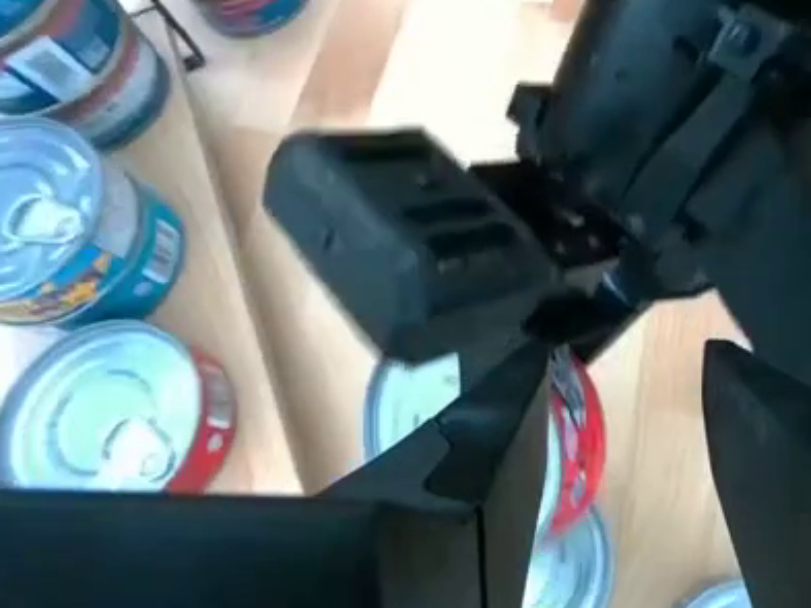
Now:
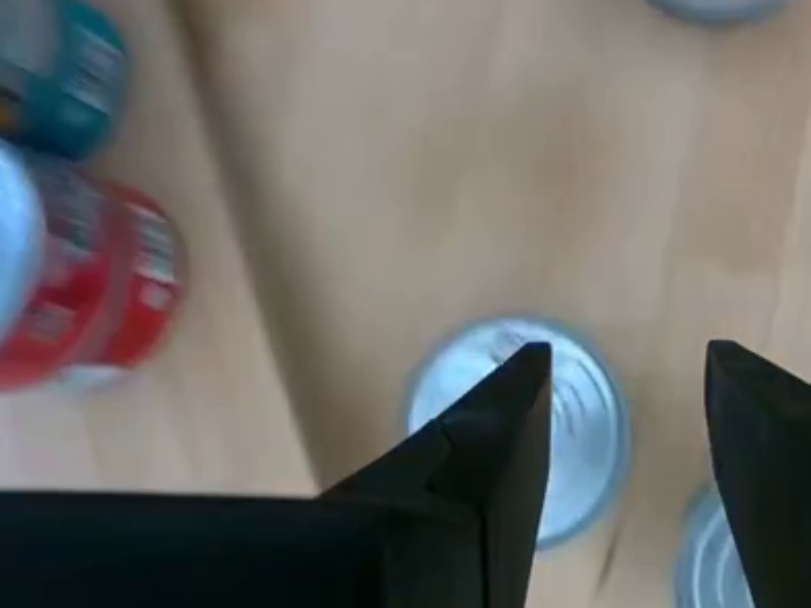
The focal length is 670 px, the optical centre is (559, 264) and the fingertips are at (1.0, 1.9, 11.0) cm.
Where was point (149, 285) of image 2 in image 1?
[213, 431]
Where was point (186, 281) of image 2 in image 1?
[235, 425]
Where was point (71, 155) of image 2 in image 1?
[140, 315]
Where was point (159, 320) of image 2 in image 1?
[216, 461]
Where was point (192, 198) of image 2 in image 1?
[243, 354]
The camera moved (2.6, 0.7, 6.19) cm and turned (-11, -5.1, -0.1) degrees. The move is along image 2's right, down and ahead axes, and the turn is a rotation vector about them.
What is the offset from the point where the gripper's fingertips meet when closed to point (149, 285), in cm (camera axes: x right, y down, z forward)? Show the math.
Same point in image 1: (213, 431)
Lens distortion: small
With the camera's turn undone = (213, 431) rotated by (11, 5.1, 0.1) degrees = (294, 295)
Parallax in x = 294 - 149 = 145 px
Pixels from centre = 294 - 559 = -265 px
Depth = (focal length · move right - pixels from centre · move ahead) / parallax = (670 · 2.6 - (-265) · 6.19) / 145 = (1742 - (-1640.35)) / 145 = 3382.35 / 145 = 23.3 cm
Right of the camera = (x - centre x) · depth / focal length = (149 - 559) · 23.3 / 670 = -14.3 cm
Down from the camera = (y - centre y) · depth / focal length = (285 - 264) · 23.3 / 670 = 0.7 cm
From the fingertips = (right, down, depth) - fingertips = (-14.3, 0.7, 23.3) - (1.0, 1.9, 11.0) = (-15.3, -1.2, 12.3) cm
Is that point where the fingertips would close? no
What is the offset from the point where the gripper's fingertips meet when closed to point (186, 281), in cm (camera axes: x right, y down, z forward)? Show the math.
Same point in image 1: (235, 425)
Lens distortion: small
With the camera's turn undone = (235, 425) rotated by (11, 5.1, 0.1) degrees = (313, 289)
Parallax in x = 313 - 186 = 127 px
Pixels from centre = 313 - 559 = -246 px
Depth = (focal length · move right - pixels from centre · move ahead) / parallax = (670 · 2.6 - (-246) · 6.19) / 127 = (1742 - (-1522.74)) / 127 = 3264.74 / 127 = 25.7 cm
Right of the camera = (x - centre x) · depth / focal length = (186 - 559) · 25.7 / 670 = -14.3 cm
Down from the camera = (y - centre y) · depth / focal length = (281 - 264) · 25.7 / 670 = 0.7 cm
From the fingertips = (right, down, depth) - fingertips = (-14.3, 0.7, 25.7) - (1.0, 1.9, 11.0) = (-15.3, -1.2, 14.7) cm
Is that point where the fingertips would close? no
